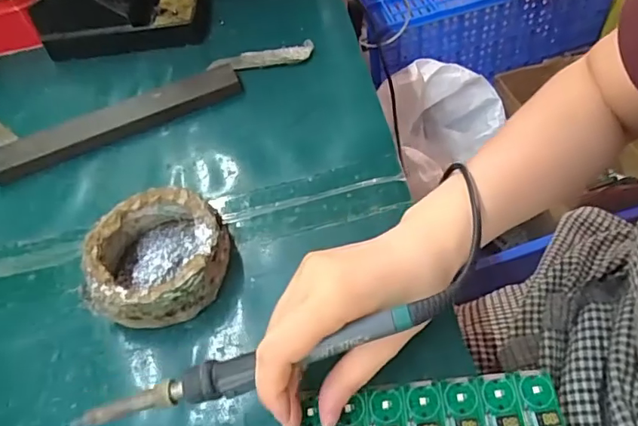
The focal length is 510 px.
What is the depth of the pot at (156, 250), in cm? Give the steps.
Edge pixels: (81, 257), (230, 257)
True size: about 10.0 cm
Size in pixels = 230 - 81 = 149 px
Distance = focal length * true size / size in pixels = 510 * 10.0 / 149 = 34.2 cm
